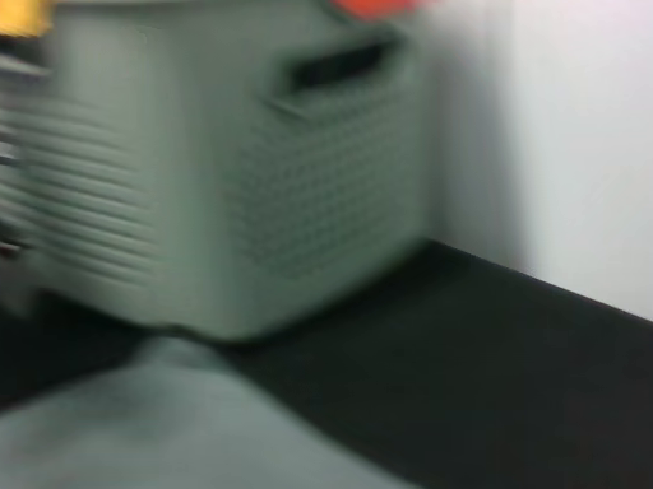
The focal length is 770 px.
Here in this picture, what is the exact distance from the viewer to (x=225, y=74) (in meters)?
0.386

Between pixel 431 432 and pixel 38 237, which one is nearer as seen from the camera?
pixel 431 432

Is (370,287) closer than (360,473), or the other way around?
(360,473)

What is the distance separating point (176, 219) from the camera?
0.406 metres

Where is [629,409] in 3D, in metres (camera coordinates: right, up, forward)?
(0.161, -0.088, 0.416)

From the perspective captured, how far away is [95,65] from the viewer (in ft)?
1.215

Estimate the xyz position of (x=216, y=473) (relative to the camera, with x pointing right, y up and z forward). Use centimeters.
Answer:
(-5.5, -11.3, 38.8)

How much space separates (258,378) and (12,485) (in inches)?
5.40

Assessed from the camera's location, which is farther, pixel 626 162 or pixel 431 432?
pixel 626 162

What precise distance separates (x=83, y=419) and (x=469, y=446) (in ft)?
0.684

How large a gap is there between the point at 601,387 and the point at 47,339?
1.107 ft

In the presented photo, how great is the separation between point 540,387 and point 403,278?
148 mm

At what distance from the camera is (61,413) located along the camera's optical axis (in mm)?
436

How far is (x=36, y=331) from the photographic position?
1.669ft

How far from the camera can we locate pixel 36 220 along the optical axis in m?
0.478

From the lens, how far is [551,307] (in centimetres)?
51.5

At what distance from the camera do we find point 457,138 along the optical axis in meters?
0.595

